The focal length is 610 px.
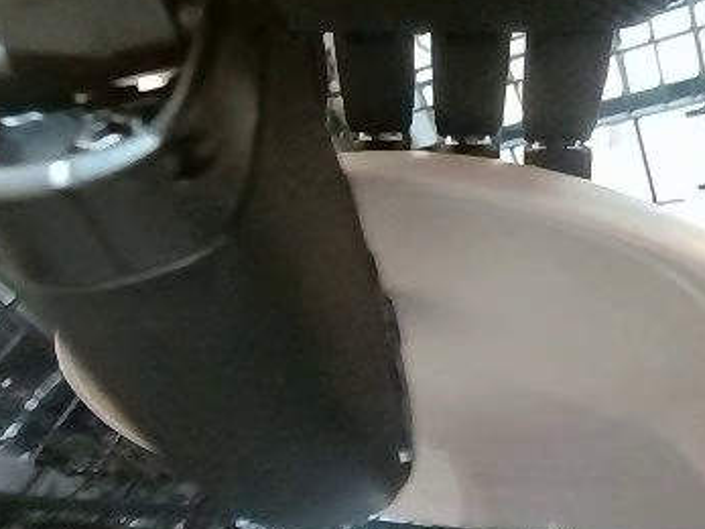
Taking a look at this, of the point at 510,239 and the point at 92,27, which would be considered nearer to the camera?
the point at 92,27

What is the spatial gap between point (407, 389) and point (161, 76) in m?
0.08

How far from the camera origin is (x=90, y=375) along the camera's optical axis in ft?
0.24

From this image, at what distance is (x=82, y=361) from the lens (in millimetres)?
71

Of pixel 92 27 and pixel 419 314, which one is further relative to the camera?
pixel 419 314

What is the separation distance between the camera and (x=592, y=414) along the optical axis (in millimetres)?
136

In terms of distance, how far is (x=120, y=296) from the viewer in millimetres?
60

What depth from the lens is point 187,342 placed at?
65 millimetres

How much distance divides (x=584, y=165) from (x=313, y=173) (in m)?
0.06

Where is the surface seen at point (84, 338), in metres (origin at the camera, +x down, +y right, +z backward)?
(0.008, -0.027, -0.066)

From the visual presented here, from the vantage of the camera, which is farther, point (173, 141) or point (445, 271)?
point (445, 271)

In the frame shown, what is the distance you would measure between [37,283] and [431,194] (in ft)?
0.17

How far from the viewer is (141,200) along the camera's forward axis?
2.08 inches

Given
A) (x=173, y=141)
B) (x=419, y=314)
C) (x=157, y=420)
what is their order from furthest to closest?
(x=419, y=314)
(x=157, y=420)
(x=173, y=141)

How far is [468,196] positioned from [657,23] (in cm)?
33.2

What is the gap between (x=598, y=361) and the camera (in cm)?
11.7

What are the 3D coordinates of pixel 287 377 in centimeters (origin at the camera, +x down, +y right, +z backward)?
(1.3, -0.7, -7.2)

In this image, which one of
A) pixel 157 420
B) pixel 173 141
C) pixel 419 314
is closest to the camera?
pixel 173 141

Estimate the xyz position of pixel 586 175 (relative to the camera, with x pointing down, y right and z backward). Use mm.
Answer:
(-16, 42, -106)

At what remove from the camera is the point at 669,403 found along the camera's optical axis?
0.403 ft

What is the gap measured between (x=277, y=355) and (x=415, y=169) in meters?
0.04

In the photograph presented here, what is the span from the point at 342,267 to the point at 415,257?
0.03 meters

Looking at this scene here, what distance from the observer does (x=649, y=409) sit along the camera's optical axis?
128 millimetres
